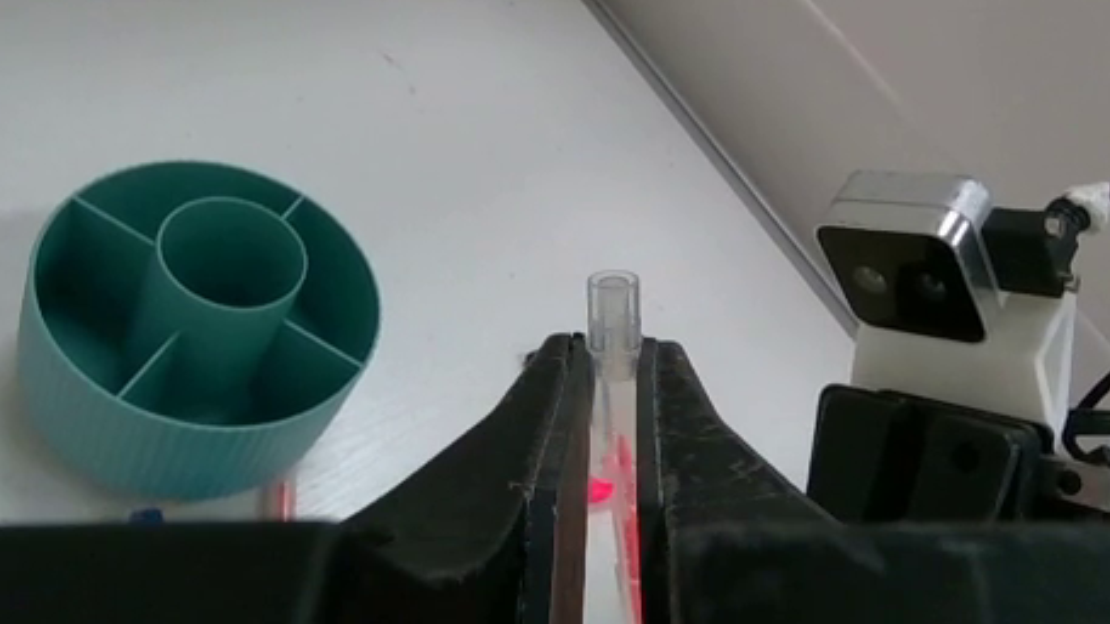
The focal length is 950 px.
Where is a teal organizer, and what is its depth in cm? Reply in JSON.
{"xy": [200, 319], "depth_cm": 39.6}
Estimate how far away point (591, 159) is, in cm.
78.9
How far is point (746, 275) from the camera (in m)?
0.81
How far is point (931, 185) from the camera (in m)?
0.24
